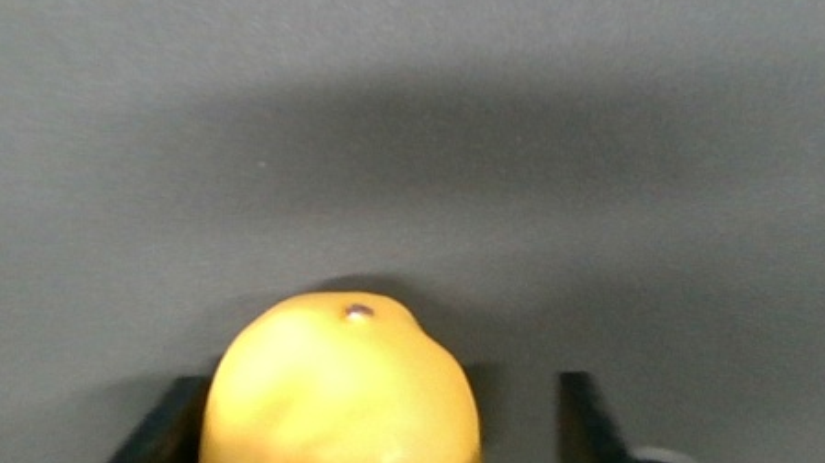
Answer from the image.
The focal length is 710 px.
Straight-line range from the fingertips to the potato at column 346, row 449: 4.5 cm.
